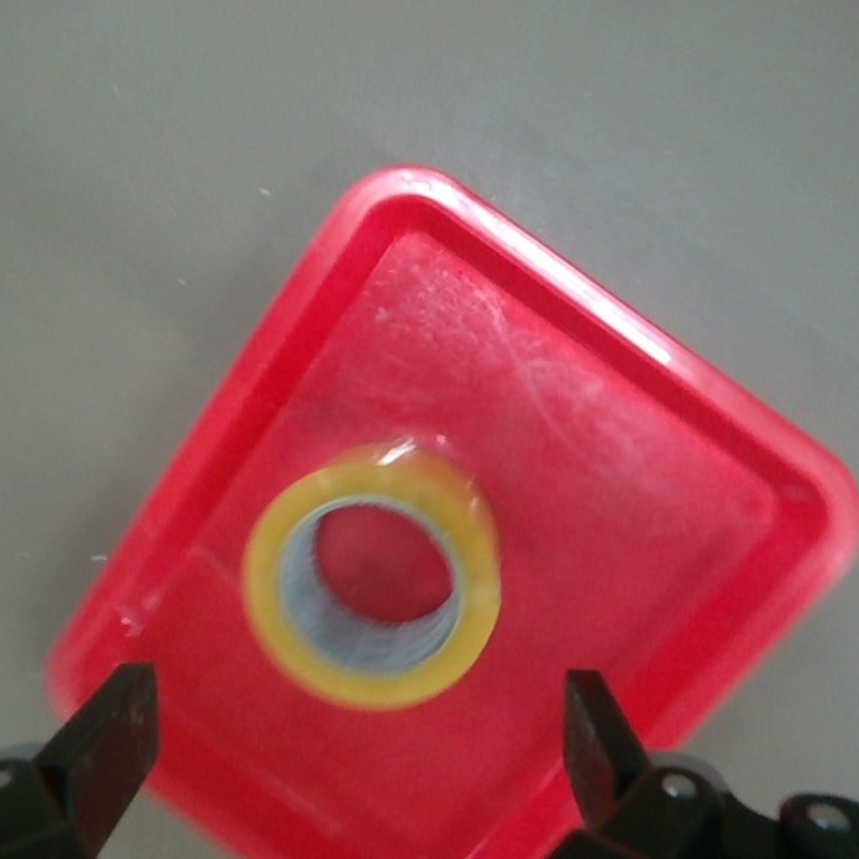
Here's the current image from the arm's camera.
Q: gripper pushed 270 mm where it points... still short of the tape at (355, 661)? Answer in JSON.
A: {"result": false}
Q: quick check: the tape at (355, 661) left or right of the tool tip
Answer in JSON.
A: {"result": "left"}
Q: lateral offset of the plain red tray at (677, 523) from the gripper fingers in millimeters? Answer in JSON. Count right as positive.
A: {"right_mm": 134}
